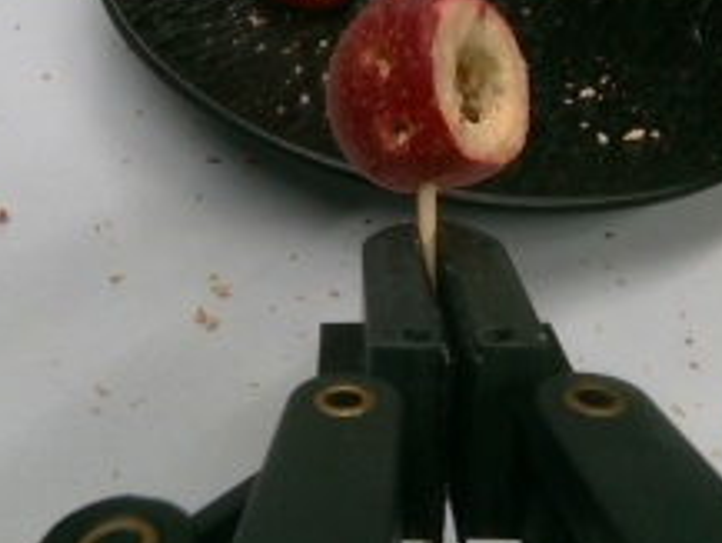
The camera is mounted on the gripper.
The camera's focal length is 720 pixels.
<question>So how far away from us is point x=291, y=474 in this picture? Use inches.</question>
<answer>2.4 in</answer>
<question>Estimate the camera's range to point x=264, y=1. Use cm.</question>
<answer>19.8 cm</answer>
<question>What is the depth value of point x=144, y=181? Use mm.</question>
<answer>171 mm</answer>
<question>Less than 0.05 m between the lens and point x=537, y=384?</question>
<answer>no</answer>
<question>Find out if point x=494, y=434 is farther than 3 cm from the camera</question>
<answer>yes</answer>
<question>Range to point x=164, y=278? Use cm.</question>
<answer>15.6 cm</answer>
